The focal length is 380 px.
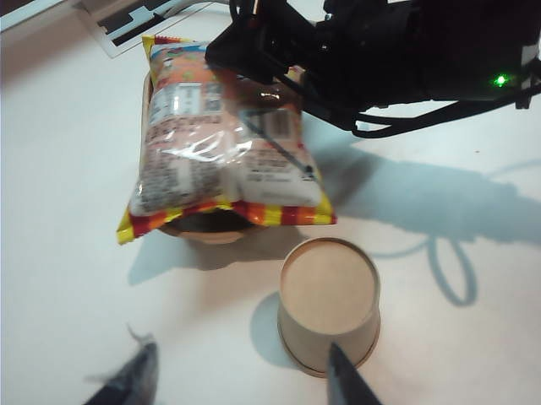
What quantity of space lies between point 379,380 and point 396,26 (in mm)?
225

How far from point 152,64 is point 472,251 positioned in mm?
289

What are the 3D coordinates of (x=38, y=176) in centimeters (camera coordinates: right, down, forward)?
(-23.7, -2.7, 38.2)

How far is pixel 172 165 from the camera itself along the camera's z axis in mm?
250

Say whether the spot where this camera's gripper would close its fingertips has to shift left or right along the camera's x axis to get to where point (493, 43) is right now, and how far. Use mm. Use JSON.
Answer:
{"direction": "right", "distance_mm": 114}

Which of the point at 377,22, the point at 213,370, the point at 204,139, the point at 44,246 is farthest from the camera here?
the point at 44,246

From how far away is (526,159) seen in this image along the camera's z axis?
0.33 m

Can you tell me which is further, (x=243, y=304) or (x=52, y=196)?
(x=52, y=196)

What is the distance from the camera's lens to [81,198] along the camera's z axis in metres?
0.36

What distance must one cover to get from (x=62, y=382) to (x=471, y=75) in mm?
340

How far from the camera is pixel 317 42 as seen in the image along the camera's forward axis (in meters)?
0.24

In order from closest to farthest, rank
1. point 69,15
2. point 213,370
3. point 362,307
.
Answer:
point 362,307
point 213,370
point 69,15

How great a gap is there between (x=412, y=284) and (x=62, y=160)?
0.35 metres

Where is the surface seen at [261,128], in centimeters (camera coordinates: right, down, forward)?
(-1.1, -5.0, 25.5)

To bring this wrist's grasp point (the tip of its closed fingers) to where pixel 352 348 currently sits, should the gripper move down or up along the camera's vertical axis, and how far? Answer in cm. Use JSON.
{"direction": "down", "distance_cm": 4.6}

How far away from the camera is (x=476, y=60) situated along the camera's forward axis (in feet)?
0.64

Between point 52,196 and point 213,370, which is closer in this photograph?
point 213,370

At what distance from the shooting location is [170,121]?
0.867ft

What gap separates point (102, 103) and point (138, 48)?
0.285 ft

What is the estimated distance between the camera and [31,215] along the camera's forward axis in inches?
14.21

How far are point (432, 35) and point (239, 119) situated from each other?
4.85 inches

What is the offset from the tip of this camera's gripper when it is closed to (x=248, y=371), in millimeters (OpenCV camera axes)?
(-11, 83, 182)

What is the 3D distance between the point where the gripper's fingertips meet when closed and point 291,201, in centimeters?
16.4

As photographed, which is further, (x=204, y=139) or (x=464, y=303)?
(x=464, y=303)

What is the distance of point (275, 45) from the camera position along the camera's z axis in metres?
0.23

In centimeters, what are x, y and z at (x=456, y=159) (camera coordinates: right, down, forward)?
(15.7, -3.9, 33.9)

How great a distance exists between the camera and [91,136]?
0.40 metres
